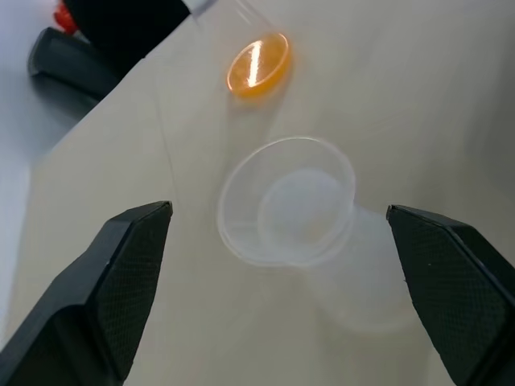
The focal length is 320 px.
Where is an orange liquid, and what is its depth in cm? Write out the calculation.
Position in the image: (261, 64)
Opposite edges: (233, 93), (287, 40)
Apparent size = √((287 − 233)² + (93 − 40)²) = 76 px
Physical size ≈ 9.1 cm
Depth = focal length × physical size ÷ apparent size = 320 × 9.1 ÷ 76 = 38.3 cm
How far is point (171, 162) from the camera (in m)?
0.419
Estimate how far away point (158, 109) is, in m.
0.523
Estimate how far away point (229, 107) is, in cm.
39.4
